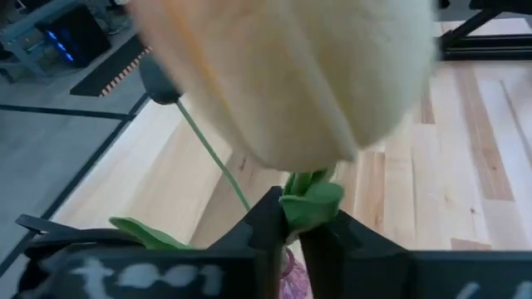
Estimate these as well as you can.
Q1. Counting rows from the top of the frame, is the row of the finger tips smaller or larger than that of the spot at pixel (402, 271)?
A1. smaller

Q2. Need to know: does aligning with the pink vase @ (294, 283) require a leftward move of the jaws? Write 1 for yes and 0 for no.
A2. 0

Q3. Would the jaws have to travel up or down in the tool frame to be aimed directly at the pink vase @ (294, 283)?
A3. down

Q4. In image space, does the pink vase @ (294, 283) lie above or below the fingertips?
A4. below

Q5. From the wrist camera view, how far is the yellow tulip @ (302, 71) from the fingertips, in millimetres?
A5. 63 mm

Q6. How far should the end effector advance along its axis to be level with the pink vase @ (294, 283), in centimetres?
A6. 15.4 cm

